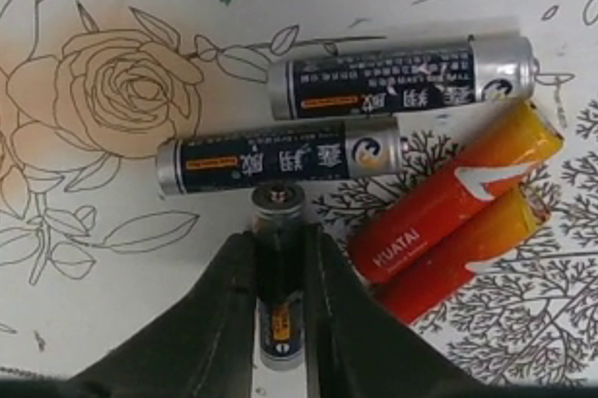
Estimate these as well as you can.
Estimate the distance between the camera and the dark battery at x=329, y=148.
Answer: 129 mm
How long is the dark battery at x=329, y=148, as best you can tell?
Answer: 42 mm
